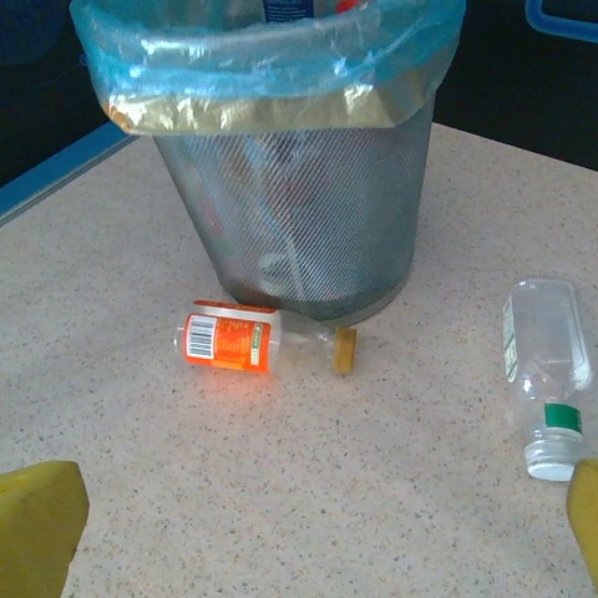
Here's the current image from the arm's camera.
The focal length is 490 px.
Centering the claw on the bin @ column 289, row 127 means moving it 1.9cm left and 3.9cm up.
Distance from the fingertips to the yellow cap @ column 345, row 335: 33.2cm.
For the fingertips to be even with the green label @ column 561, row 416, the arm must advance 21.4cm.
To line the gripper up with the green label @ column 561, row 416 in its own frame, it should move 17.5cm right and 15.8cm down.
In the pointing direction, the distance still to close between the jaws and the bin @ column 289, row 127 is 22.8cm.
